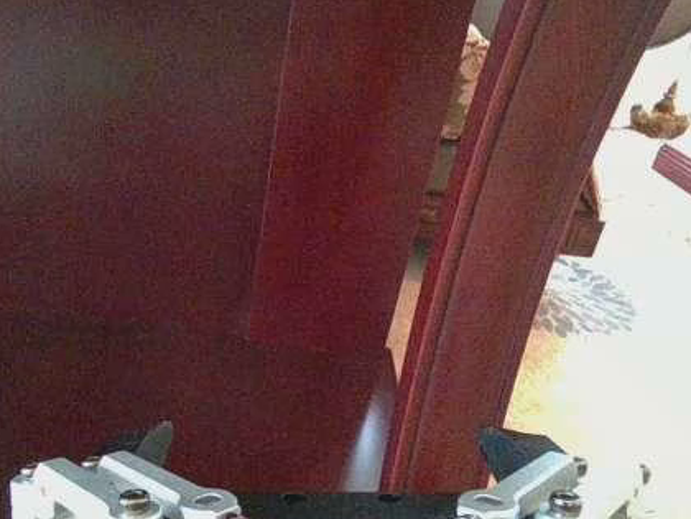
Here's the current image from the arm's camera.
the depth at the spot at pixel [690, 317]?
Approx. 1.251 m.
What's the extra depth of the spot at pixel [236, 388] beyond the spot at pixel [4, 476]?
Approx. 0.182 m.
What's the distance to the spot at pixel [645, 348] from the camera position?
Approx. 1.109 m.
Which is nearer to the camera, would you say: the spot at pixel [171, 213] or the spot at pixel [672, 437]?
The spot at pixel [171, 213].
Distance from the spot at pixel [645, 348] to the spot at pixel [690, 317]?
Approx. 0.207 m.
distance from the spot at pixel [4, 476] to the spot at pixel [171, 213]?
Approx. 0.335 m.
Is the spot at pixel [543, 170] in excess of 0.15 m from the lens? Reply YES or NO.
YES.
